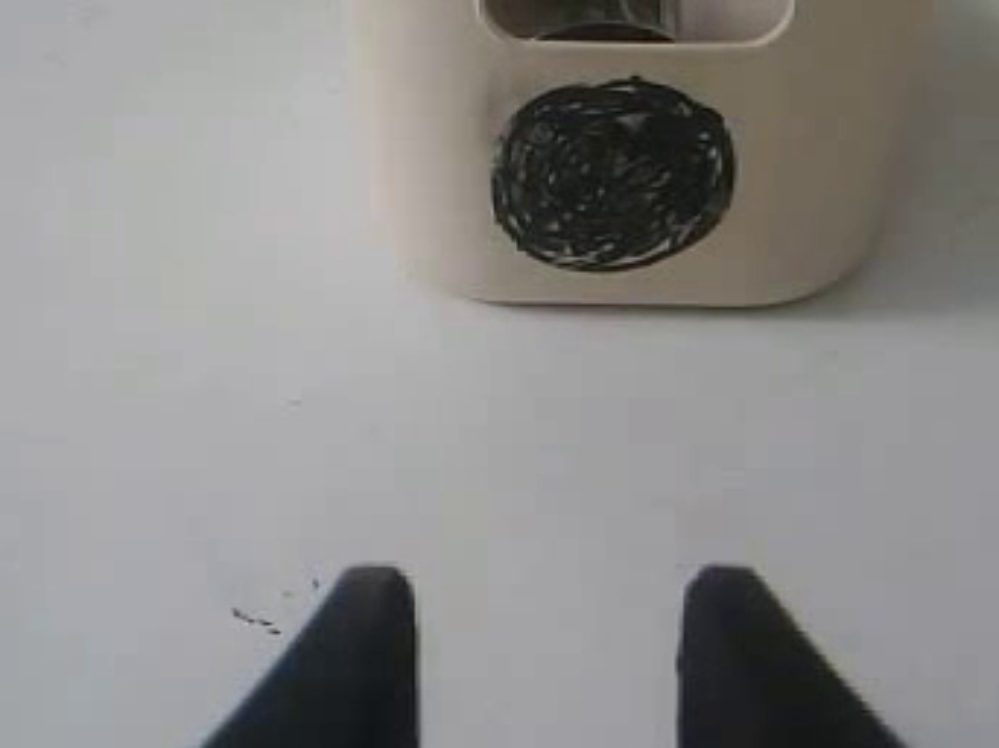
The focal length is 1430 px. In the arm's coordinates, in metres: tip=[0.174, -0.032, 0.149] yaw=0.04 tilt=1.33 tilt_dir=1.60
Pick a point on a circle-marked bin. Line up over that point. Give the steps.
Circle-marked bin: pixel (699, 173)
Spot straight below the gripper: below the picture
Offset right in the picture ≈ 0.047 m
Offset up in the picture ≈ 0.249 m
Picture right, in the arm's axes = (cos(yaw), sin(yaw)) = (cos(0.04), sin(0.04)) = (0.999, 0.040)
Picture up, in the arm's axes = (-sin(yaw), cos(yaw)) = (-0.040, 0.999)
Move = offset right × picture right + offset up × picture up = 0.047 × (0.999, 0.040) + 0.249 × (-0.040, 0.999) = (0.037, 0.251) m
Target = tip + move = (0.174, -0.032) + (0.037, 0.251) = (0.211, 0.219) m
Length of the move = √(0.037² + 0.251²) = 0.254 m
Already lined up (within 0.02 m)? 0.254 ≥ 0.02, so no
